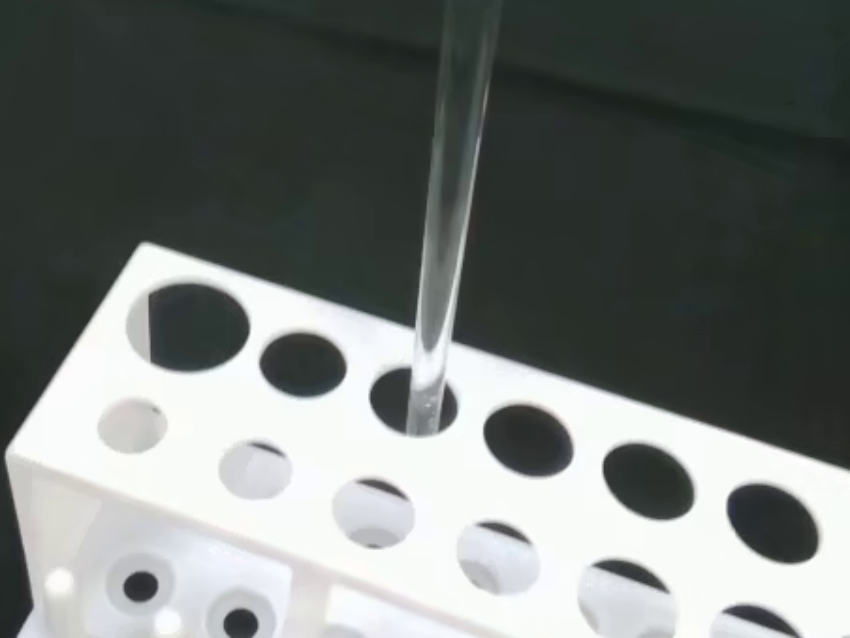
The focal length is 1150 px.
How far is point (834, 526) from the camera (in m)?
0.271
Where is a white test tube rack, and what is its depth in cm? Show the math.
Position in the image: (333, 531)
Opposite edges: (6, 462), (820, 462)
Size in pixels = 820 - 6 = 814 px
True size ≈ 19.5 cm
Depth = focal length * true size / size in pixels = 1150 * 19.5 / 814 = 27.5 cm
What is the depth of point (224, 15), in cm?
52.3
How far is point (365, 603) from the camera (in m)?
0.335
